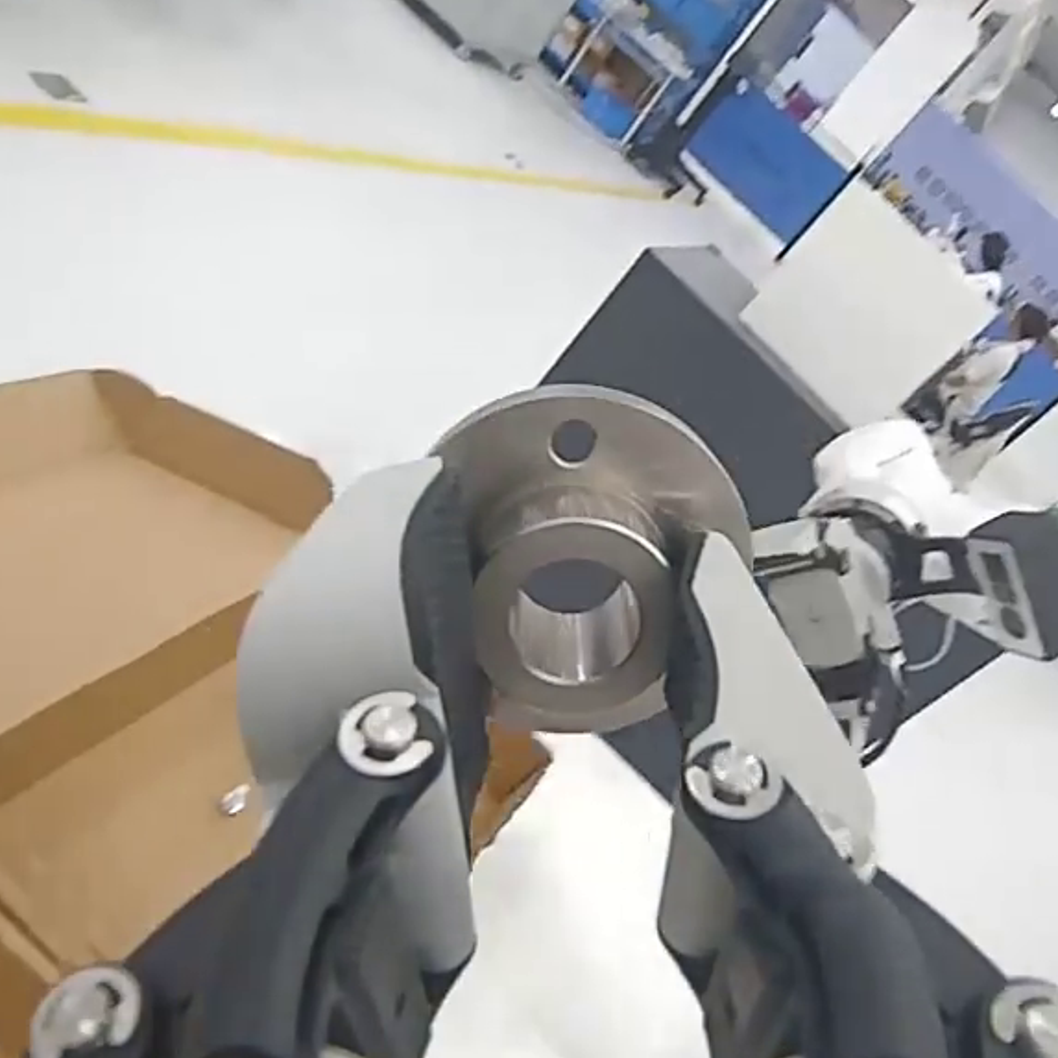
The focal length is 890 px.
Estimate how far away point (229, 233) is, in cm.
242.5
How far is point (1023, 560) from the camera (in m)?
0.404
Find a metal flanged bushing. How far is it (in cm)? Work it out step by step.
Position in the image: (586, 495)
Edge pixels: (570, 387), (639, 718)
Span in pixels = √((639 − 570)² + (718 − 387)²) = 338 px
Real span ≈ 5.2 cm
Distance = focal length × real span / span in pixels = 890 × 5.2 / 338 = 13.7 cm
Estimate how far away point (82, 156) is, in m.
2.192
